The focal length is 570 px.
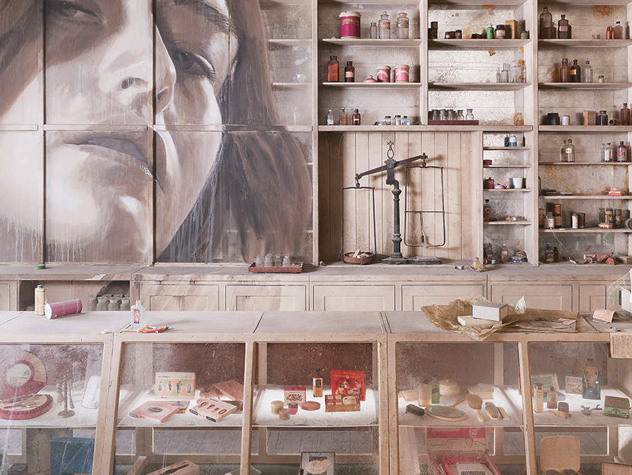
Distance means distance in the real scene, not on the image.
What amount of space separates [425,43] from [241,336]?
2815 millimetres

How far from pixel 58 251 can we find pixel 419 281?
285cm

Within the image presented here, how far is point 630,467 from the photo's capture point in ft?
7.76

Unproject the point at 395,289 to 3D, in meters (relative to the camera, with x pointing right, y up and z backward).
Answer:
(0.60, -0.36, -4.14)

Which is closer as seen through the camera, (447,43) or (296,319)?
(296,319)

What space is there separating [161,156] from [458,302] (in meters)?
2.86

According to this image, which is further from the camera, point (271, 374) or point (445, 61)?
point (445, 61)

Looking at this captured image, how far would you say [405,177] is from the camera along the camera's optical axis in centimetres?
458

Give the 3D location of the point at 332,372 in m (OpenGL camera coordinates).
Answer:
(0.09, -0.57, -2.53)

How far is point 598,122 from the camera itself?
432 centimetres

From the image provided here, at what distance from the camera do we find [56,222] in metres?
4.78

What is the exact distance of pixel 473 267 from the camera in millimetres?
4308

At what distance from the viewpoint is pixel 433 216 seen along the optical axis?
460 cm

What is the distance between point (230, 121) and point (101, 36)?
3.93ft

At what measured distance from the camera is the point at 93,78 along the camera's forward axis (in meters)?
4.62

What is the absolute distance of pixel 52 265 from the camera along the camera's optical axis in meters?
4.76

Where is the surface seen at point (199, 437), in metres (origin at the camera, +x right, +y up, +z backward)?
(-0.52, -0.92, -2.84)

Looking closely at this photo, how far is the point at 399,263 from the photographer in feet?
14.6

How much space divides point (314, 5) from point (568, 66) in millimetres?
2095

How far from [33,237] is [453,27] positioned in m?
3.76

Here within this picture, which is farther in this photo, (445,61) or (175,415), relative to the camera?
(445,61)
